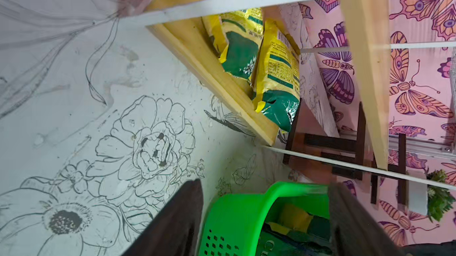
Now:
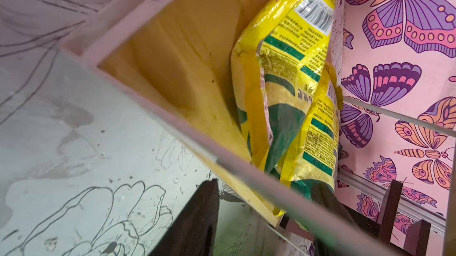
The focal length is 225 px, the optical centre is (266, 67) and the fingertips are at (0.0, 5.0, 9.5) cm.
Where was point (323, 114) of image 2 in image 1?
[278, 51]
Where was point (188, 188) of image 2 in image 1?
[198, 110]
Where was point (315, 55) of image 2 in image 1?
[254, 7]
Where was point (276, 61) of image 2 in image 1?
[228, 13]
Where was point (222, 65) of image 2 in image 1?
[198, 19]
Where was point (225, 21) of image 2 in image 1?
out of view
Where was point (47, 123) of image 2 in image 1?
[120, 57]
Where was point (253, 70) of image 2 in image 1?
[214, 18]
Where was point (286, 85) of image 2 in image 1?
[237, 24]
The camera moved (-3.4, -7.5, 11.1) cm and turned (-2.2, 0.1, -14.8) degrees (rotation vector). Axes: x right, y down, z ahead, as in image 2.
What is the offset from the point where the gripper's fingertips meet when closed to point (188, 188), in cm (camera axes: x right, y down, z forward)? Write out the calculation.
Match in image 1: (198, 110)
Lens distortion: small
Without the rotation = (198, 110) rotated by (2.2, -0.1, 14.8) degrees = (190, 83)
Disparity in y = 83 - 188 = -105 px
Pixels from centre = 83 - 67 = 16 px
Depth = (focal length * move down - pixels from centre * move ahead) / disparity = (225 * (-7.5) - 16 * 11.1) / (-105) = (-1687.5 - 177.6) / (-105) = -1865.1 / (-105) = 17.8 cm
Right of the camera: about -6.2 cm
Down from the camera: about 9.0 cm
From the fingertips = (right, down, depth) - fingertips = (-6.2, 9.0, 17.8) - (0.0, 5.0, 9.5) = (-6.2, 4.0, 8.3) cm
Between the fingers? no
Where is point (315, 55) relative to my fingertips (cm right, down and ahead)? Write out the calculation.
Match in image 1: (254, 7)
Lens distortion: small, but non-square pixels can throw off triangulation
Depth: about 16.2 cm
Right of the camera = (x - centre x) * depth / focal length = (315 - 266) * 16.2 / 225 = 3.5 cm
Down from the camera = (y - centre y) * depth / focal length = (55 - 67) * 16.2 / 225 = -0.9 cm
From the fingertips = (right, down, depth) - fingertips = (3.5, -0.9, 16.2) - (0.0, 5.0, 9.5) = (3.5, -5.9, 6.7) cm
Between the fingers? no
